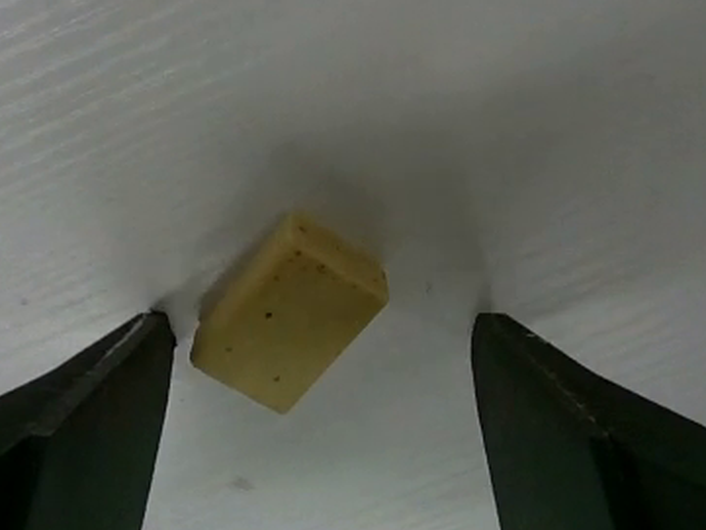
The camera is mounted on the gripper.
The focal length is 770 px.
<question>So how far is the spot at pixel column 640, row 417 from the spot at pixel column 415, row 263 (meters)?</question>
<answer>0.060m</answer>
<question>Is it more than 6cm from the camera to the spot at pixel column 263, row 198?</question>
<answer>yes</answer>
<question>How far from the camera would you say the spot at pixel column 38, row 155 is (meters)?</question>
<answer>0.131m</answer>
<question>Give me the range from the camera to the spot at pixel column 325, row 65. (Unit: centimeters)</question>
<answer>12.6cm</answer>
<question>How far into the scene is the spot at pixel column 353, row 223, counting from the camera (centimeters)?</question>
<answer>14.1cm</answer>
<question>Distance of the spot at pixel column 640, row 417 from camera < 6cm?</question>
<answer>no</answer>
